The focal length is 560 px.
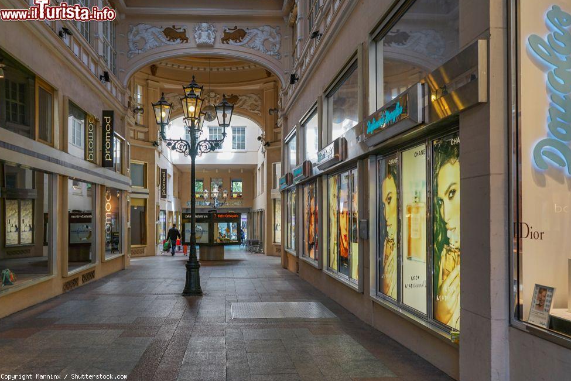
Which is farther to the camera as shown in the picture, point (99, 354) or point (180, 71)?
point (180, 71)

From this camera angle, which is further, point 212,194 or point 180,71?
point 212,194

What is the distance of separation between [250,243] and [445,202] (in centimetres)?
2504

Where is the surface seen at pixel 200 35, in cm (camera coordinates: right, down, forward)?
(-296, -538, 1939)

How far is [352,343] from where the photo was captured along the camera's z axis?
23.6ft

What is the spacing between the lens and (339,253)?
11.1 metres

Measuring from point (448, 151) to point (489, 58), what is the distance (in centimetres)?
146

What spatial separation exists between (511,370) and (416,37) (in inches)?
167

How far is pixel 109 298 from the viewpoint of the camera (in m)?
11.5

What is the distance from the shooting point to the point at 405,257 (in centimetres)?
732

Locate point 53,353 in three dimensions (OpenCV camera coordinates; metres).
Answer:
(-2.77, 1.94, 6.66)

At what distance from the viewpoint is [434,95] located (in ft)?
19.0

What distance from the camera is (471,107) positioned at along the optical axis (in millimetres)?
5087

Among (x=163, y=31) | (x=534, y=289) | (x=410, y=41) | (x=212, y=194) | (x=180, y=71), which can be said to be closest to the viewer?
(x=534, y=289)

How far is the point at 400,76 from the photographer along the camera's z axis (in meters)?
7.65

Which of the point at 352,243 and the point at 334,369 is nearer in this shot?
the point at 334,369

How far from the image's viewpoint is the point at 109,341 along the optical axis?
24.0 ft

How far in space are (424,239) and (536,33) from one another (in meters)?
2.88

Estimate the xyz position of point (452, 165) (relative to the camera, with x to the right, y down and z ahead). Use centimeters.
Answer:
(179, -26, 595)

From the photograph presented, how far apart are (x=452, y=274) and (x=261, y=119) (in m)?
23.1

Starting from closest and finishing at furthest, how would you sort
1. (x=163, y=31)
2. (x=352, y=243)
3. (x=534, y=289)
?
(x=534, y=289) → (x=352, y=243) → (x=163, y=31)

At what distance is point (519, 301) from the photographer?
4599 mm

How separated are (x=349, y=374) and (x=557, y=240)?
2487 millimetres
